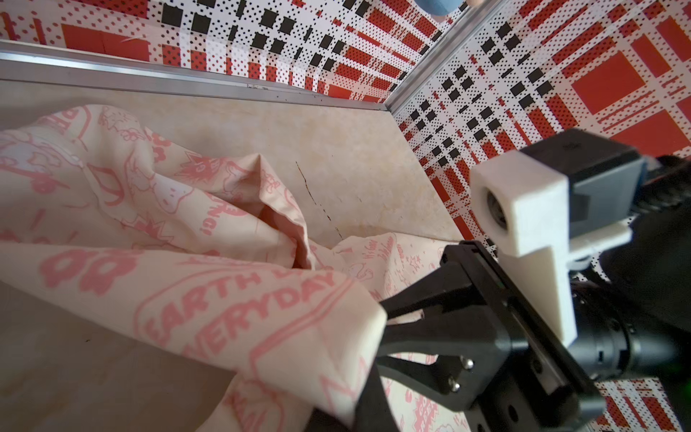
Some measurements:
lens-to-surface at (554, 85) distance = 47.5cm
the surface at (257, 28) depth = 33.8cm
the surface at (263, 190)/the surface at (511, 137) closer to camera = the surface at (263, 190)
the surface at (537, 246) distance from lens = 9.5cm
